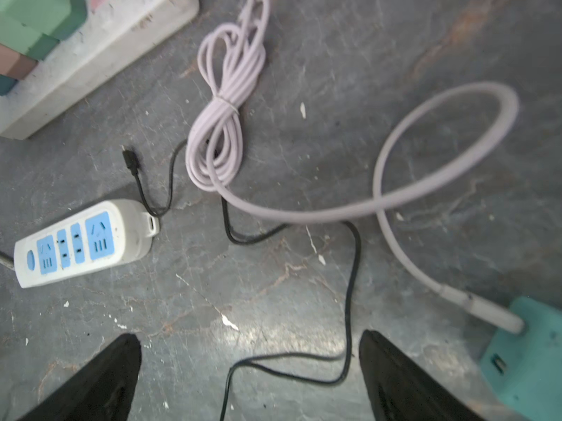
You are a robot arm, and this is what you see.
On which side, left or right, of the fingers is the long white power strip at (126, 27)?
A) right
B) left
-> B
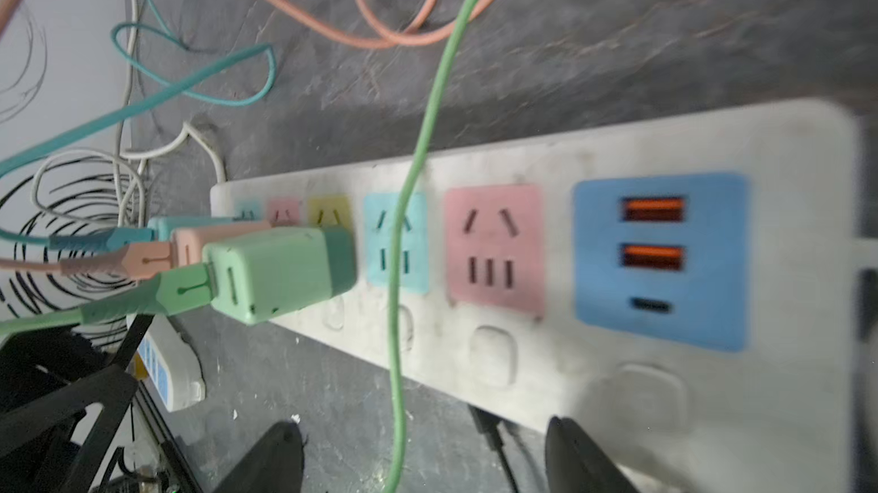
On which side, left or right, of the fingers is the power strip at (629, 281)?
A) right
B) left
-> A
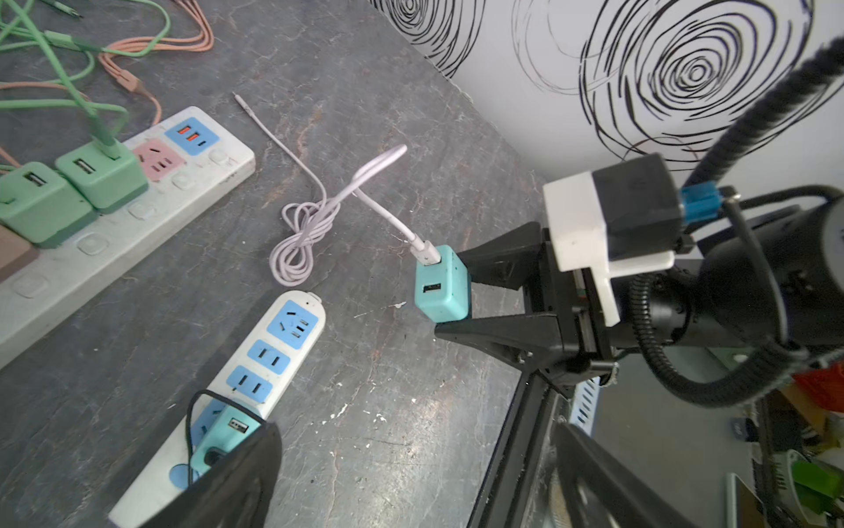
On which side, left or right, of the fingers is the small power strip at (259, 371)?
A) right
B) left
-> B
